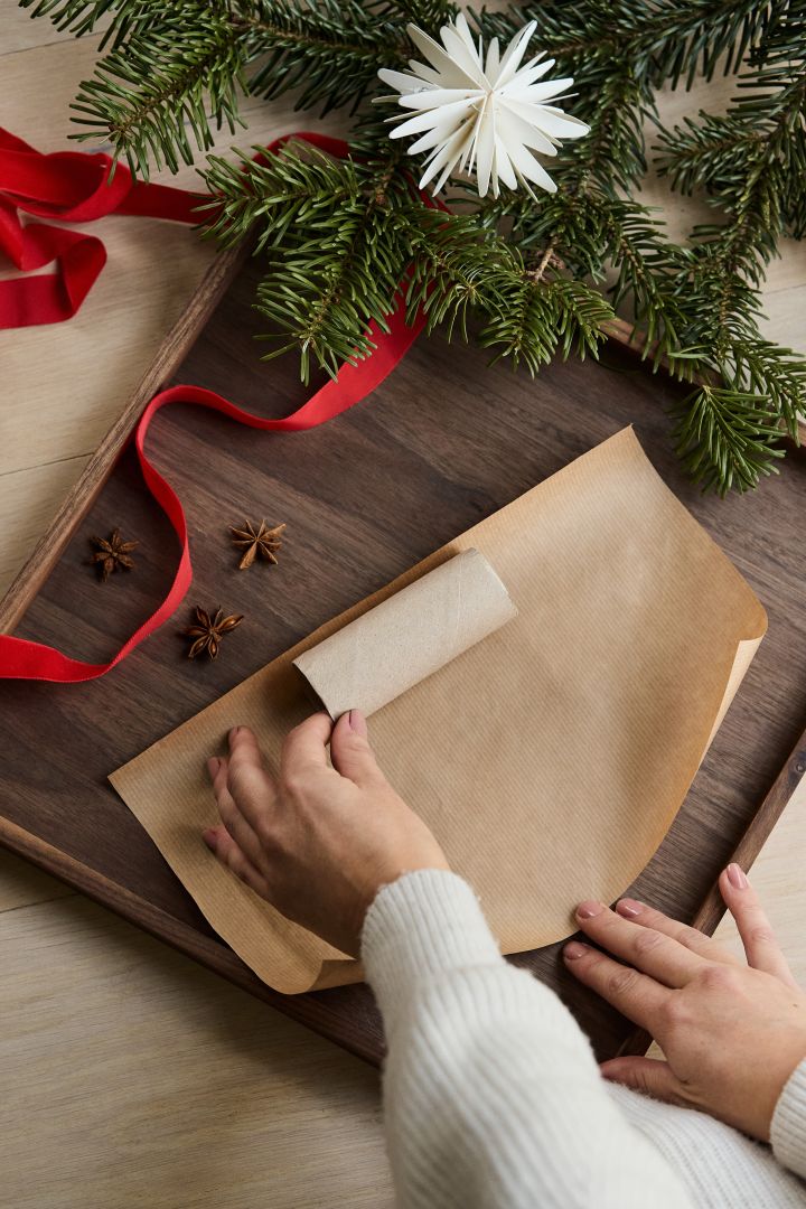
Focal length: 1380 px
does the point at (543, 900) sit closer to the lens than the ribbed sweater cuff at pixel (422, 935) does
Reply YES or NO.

NO

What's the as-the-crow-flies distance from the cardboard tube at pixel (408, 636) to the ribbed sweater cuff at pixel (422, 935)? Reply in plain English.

Straight line: 16.9 centimeters.

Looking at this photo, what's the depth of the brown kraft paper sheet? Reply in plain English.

I'd estimate 72.0 centimeters.

